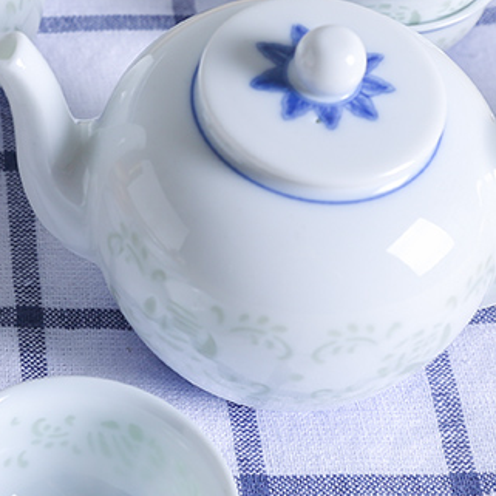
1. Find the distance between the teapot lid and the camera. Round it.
Roughly 0.41m.
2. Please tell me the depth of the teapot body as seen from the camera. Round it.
Roughly 0.41m.
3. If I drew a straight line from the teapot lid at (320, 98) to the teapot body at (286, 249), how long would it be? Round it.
Roughly 0.03m.
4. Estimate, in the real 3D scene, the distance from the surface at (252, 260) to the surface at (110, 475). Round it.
Roughly 0.06m.
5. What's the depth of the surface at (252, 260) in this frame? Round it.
Roughly 0.42m.
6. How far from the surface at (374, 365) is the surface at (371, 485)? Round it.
Roughly 0.04m.
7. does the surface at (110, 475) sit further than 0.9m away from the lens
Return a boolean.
False
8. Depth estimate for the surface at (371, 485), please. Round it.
Roughly 0.45m.
